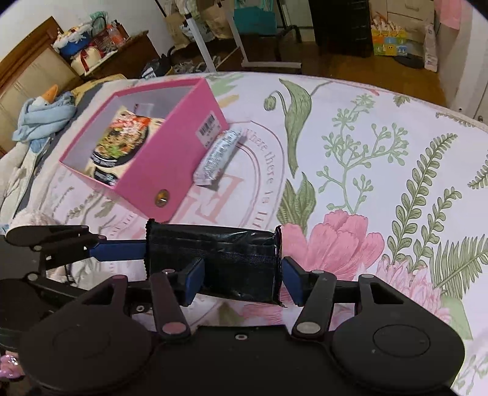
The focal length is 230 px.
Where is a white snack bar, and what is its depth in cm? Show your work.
Pixel: (217, 155)
Edge pixels: (199, 186), (238, 127)
Span in the image = √((238 - 199)² + (186 - 127)²) = 71 px
Real span ≈ 10.5 cm
Distance from the camera = focal length · real span / span in the image = 230 · 10.5 / 71 = 34.0 cm
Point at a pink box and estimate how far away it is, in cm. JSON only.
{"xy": [183, 158], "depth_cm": 30.5}
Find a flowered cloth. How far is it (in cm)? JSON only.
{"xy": [366, 153], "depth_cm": 27.0}
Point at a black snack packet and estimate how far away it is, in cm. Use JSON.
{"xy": [213, 262], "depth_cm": 15.8}
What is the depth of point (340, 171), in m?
0.270
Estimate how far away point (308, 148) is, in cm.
30.1
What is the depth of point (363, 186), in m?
0.251
